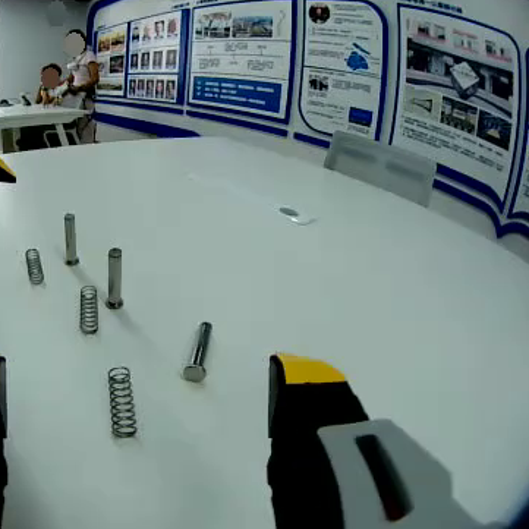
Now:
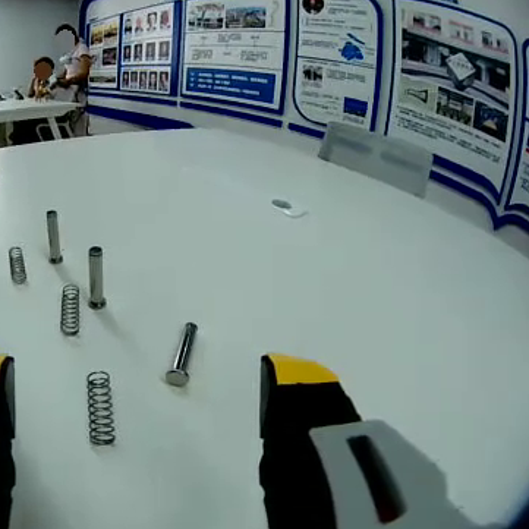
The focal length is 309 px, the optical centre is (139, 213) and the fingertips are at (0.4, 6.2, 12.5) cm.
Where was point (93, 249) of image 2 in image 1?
[112, 251]
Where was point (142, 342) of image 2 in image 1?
[159, 340]
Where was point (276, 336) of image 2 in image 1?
[283, 336]
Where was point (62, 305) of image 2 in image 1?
[80, 305]
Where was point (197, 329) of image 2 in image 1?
[211, 328]
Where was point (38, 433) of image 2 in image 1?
[55, 426]
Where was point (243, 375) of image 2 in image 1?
[252, 375]
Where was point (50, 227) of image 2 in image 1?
[68, 230]
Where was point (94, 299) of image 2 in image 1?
[111, 300]
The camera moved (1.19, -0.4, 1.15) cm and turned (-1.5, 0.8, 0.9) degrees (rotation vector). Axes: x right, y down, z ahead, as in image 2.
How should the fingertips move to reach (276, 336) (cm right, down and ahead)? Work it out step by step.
In image 1: (283, 336)
Lens distortion: too large to triangulate
Depth by eye ≈ 23.6 cm
Right of the camera ≈ 12.0 cm
Down from the camera ≈ 10.8 cm
From the fingertips = (right, down, depth) - fingertips = (12.0, 10.8, 23.6) - (0.4, 6.2, 12.5) = (11.6, 4.6, 11.1) cm
Between the fingers? no
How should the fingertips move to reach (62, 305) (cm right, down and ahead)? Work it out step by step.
In image 1: (80, 305)
Lens distortion: too large to triangulate
Depth by eye ≈ 25.5 cm
Right of the camera ≈ -6.7 cm
Down from the camera ≈ 8.1 cm
From the fingertips = (right, down, depth) - fingertips = (-6.7, 8.1, 25.5) - (0.4, 6.2, 12.5) = (-7.1, 1.9, 13.0) cm
Between the fingers? no
